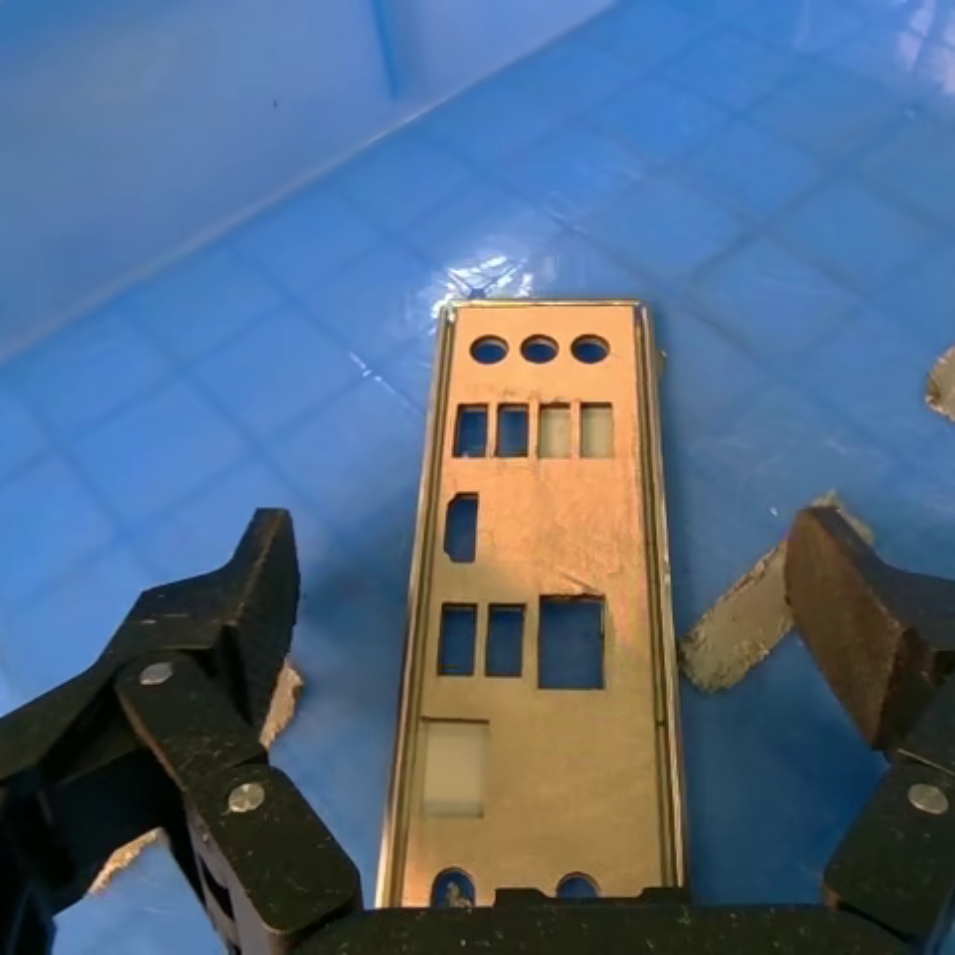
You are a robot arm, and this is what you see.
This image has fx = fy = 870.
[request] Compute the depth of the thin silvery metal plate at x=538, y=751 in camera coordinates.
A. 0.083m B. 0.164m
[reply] B.
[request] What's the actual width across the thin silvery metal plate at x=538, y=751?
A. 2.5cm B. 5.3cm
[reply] B.
